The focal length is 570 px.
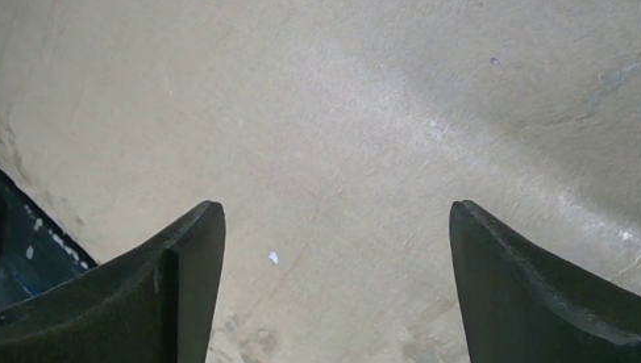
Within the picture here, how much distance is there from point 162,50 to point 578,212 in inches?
7.96

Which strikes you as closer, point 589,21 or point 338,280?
point 589,21

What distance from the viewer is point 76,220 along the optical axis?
0.37 m

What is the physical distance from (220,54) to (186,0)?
0.03 meters

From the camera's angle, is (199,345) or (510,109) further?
(510,109)

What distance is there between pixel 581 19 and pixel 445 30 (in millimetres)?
44

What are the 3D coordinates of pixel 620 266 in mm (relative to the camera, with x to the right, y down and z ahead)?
(95, 27, 178)

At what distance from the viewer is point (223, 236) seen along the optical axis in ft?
0.49

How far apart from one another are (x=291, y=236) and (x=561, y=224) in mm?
119

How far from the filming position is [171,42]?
0.28 metres

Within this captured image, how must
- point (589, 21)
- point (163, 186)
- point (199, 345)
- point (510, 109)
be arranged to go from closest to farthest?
point (199, 345) → point (589, 21) → point (510, 109) → point (163, 186)

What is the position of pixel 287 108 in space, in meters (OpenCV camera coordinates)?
(-0.014, -0.031, 0.242)

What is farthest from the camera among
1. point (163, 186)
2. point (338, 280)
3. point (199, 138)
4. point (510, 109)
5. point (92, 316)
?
point (163, 186)

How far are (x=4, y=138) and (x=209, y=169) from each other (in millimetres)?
203

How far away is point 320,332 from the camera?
266 mm

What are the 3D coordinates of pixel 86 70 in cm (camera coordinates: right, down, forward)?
(-13.1, -6.3, 32.2)

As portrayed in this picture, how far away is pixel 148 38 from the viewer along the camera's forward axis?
0.28 m

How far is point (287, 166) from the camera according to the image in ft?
0.82

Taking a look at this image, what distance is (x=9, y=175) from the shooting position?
0.41m

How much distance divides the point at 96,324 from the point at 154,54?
230mm

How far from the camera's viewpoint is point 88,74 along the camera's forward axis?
0.32 metres

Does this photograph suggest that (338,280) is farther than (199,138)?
No

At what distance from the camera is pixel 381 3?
20.4cm
